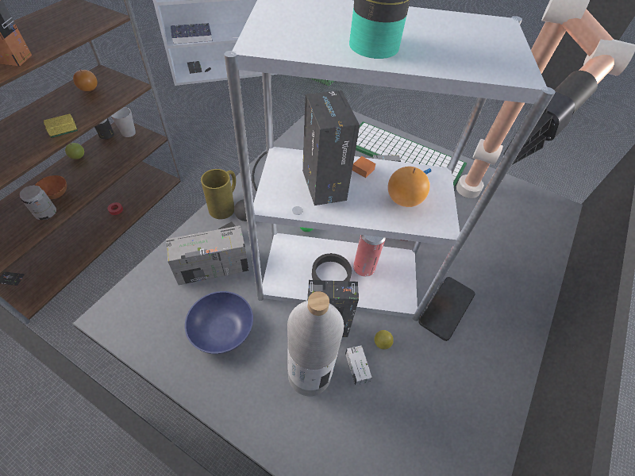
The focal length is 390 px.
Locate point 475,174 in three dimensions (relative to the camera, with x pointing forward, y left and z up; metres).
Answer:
(1.065, -0.432, 0.172)

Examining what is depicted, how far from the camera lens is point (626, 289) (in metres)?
0.671

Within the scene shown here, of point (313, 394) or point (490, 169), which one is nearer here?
point (313, 394)

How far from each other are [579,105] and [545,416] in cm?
54.5

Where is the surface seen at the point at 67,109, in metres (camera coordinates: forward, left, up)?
(1.414, 0.907, 0.464)

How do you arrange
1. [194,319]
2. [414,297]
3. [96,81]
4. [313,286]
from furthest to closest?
[96,81] > [414,297] > [194,319] > [313,286]

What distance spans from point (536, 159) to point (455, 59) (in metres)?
2.070

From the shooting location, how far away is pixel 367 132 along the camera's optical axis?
4.103 feet

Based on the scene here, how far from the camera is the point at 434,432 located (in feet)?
2.422

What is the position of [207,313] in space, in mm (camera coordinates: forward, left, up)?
(847, 238, -164)

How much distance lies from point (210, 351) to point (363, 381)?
1.017ft

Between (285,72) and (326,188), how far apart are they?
23.3 cm

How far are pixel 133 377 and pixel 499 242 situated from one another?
1265 mm

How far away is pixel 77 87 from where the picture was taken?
1499 mm

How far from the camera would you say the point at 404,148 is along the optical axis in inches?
47.59

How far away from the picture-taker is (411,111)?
7.932 ft

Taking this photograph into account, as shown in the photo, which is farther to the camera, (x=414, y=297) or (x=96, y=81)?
(x=96, y=81)

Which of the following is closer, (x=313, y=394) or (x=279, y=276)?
(x=313, y=394)

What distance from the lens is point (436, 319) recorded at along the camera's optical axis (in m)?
0.872

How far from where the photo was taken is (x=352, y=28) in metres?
0.443

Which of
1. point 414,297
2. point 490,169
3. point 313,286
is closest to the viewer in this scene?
point 313,286

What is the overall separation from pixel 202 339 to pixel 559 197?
1.056m

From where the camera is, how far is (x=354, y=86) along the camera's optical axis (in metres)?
2.552
